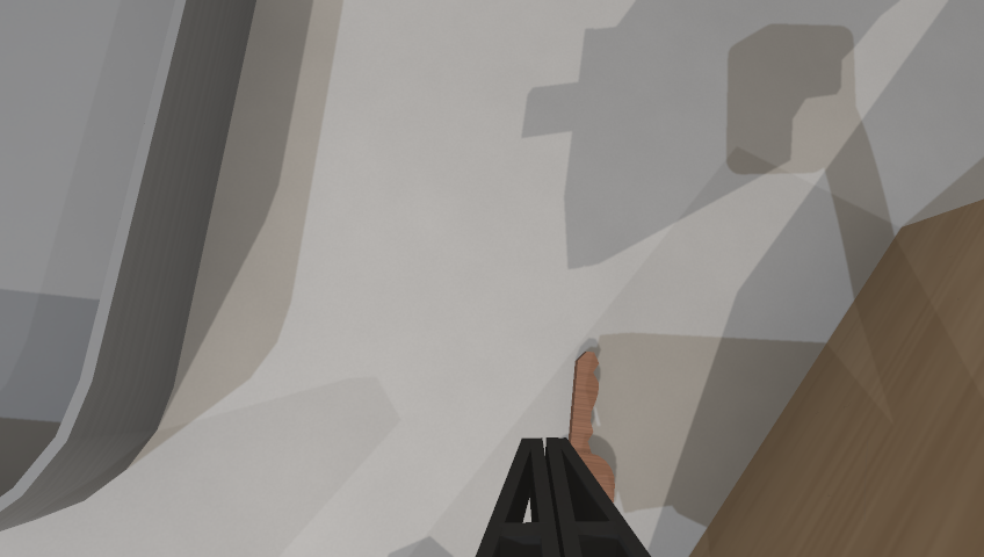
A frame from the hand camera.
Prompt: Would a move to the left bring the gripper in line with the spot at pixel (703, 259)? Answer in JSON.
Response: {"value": false}

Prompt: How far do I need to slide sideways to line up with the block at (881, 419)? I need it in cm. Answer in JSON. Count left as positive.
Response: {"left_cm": -8.3}

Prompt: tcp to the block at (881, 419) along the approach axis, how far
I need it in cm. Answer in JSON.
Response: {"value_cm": 2.1}

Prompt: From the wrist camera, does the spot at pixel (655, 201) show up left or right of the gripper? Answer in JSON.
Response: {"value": "right"}

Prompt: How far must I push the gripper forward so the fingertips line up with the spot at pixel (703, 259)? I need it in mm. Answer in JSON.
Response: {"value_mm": 77}

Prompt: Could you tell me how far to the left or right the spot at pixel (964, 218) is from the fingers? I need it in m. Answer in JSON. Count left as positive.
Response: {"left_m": -0.130}

